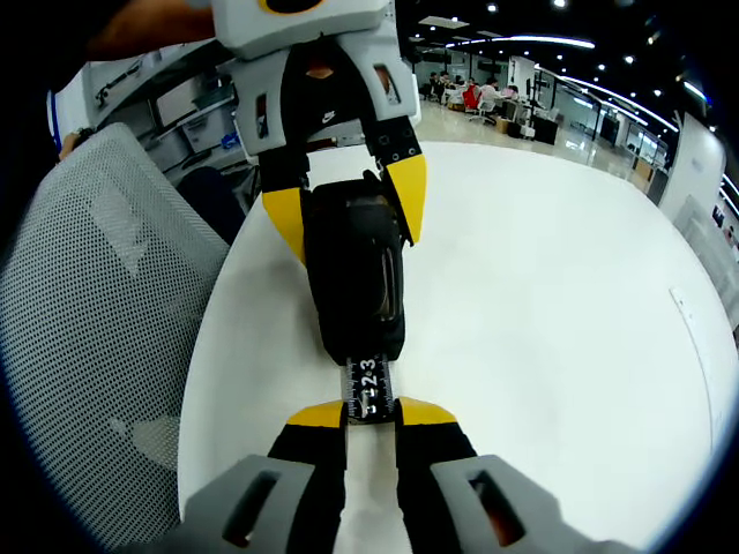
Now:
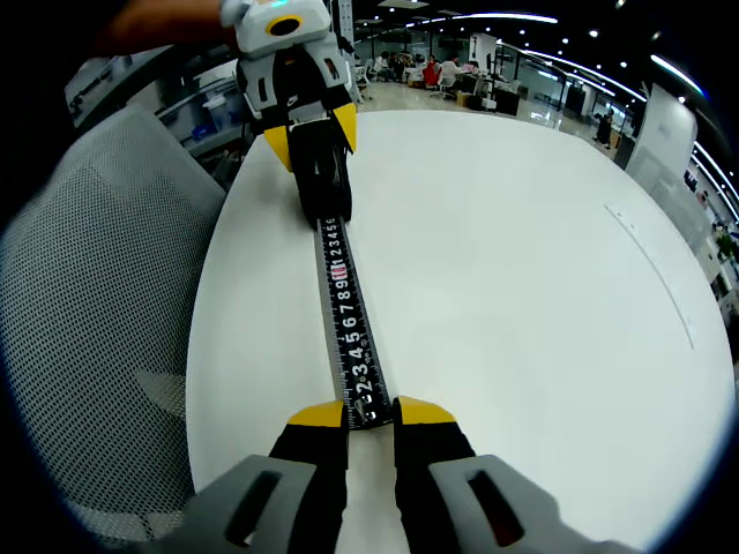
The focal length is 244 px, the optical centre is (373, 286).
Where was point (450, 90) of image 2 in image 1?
[490, 115]
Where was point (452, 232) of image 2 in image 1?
[533, 381]
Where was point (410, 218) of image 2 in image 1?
[482, 355]
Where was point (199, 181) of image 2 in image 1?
[193, 233]
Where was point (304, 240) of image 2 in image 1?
[326, 380]
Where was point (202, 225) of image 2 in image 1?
[197, 296]
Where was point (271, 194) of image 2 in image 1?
[285, 269]
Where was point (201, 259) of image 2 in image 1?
[194, 344]
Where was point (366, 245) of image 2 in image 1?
hidden
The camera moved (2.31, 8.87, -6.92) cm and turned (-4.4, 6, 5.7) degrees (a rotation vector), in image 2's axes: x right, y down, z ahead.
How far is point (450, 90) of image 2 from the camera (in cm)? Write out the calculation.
Match in image 1: (490, 115)
Lens distortion: too large to triangulate
Depth ~ 329.8 cm
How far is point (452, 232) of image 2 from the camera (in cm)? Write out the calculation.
Match in image 1: (533, 381)
Lens distortion: too large to triangulate
Depth ~ 20.5 cm
